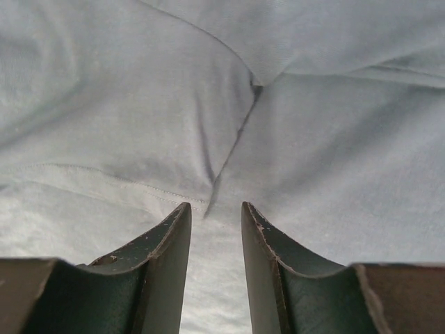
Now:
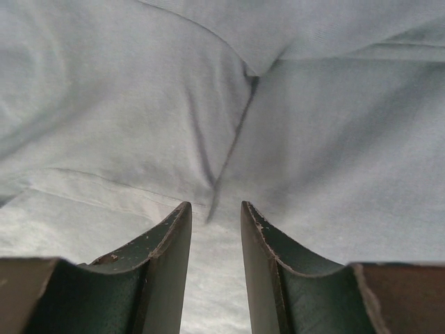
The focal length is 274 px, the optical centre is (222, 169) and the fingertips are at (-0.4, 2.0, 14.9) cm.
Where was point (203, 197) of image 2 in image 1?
[203, 193]
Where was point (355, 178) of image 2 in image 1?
[343, 181]
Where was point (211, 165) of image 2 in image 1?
[212, 164]
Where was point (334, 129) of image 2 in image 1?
[327, 137]
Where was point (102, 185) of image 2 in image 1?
[103, 179]
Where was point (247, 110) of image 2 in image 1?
[250, 116]
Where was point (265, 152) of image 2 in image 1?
[264, 154]
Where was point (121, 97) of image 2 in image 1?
[129, 96]
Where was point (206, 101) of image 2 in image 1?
[213, 105]
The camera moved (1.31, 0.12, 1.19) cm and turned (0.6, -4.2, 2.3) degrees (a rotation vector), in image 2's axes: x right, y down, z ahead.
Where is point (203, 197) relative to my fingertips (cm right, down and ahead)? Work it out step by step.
Match in image 1: (203, 193)
Lens distortion: small
Corrected for the turn = (203, 193) rotated by (-0.6, 4.2, -2.3) degrees = (224, 196)
Shift in x = 224 − 203 = 21 px
Pixels from centre = 224 − 222 = 2 px
Depth = (focal length × move right − pixels from centre × move ahead) / shift = (274 × 1.31 − 2 × 1.19) / 21 = (358.94 − 2.38) / 21 = 356.56 / 21 = 17.0 cm
Right of the camera = (x − centre x) × depth / focal length = (203 − 222) × 17.0 / 274 = -1.2 cm
Down from the camera = (y − centre y) × depth / focal length = (197 − 169) × 17.0 / 274 = 1.7 cm
From the fingertips = (right, down, depth) − fingertips = (-1.2, 1.7, 17.0) − (-0.4, 2.0, 14.9) = (-0.8, -0.3, 2.1) cm
Is that point where the fingertips would close? no
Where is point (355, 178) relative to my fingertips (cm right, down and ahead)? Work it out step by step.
Match in image 1: (343, 181)
Lens distortion: small
Corrected for the turn = (343, 181) rotated by (-0.6, 4.2, -2.3) degrees = (368, 179)
Shift in x = 368 − 355 = 13 px
Pixels from centre = 368 − 222 = 146 px
Depth = (focal length × move right − pixels from centre × move ahead) / shift = (274 × 1.31 − 146 × 1.19) / 13 = (358.94 − 173.74) / 13 = 185.2 / 13 = 14.2 cm
Right of the camera = (x − centre x) × depth / focal length = (355 − 222) × 14.2 / 274 = 6.9 cm
Down from the camera = (y − centre y) × depth / focal length = (178 − 169) × 14.2 / 274 = 0.5 cm
From the fingertips = (right, down, depth) − fingertips = (6.9, 0.5, 14.2) − (-0.4, 2.0, 14.9) = (7.3, -1.5, -0.7) cm
Is that point where the fingertips would close? no
